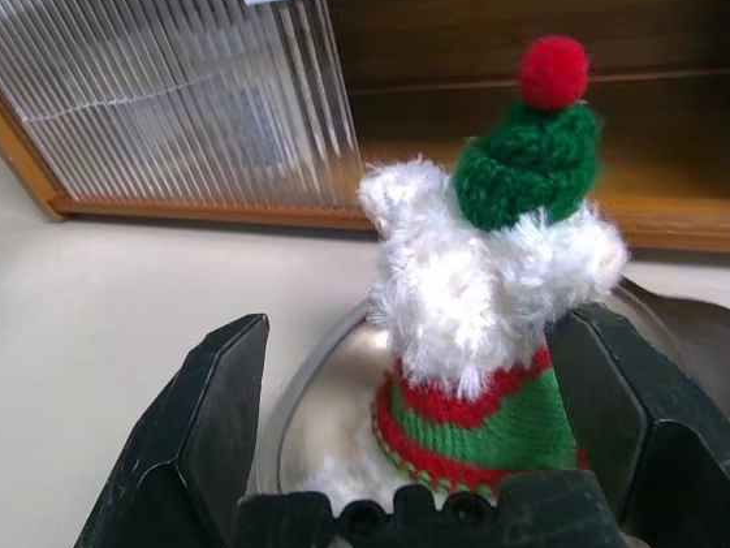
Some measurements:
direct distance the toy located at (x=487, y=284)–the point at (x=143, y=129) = 248 mm
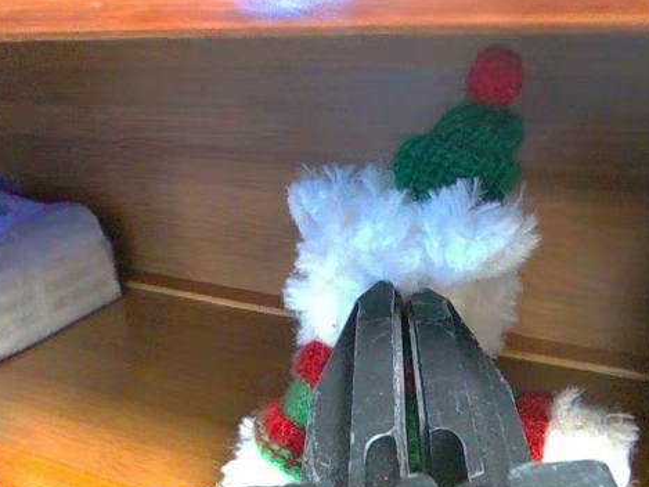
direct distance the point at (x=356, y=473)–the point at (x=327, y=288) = 63 mm
